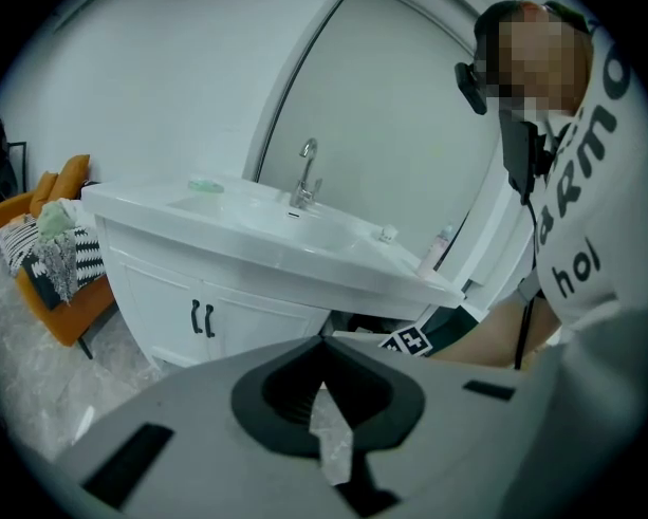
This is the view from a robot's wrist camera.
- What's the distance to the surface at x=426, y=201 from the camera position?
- I'd estimate 0.959 m.
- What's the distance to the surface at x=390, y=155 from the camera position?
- I'd estimate 0.795 m.
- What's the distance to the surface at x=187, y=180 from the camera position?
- I'd estimate 0.454 m.
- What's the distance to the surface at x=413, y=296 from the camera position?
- I'd estimate 0.328 m.
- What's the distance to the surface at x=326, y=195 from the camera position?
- I'd estimate 0.861 m.
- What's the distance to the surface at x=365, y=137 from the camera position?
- I'd estimate 0.734 m.
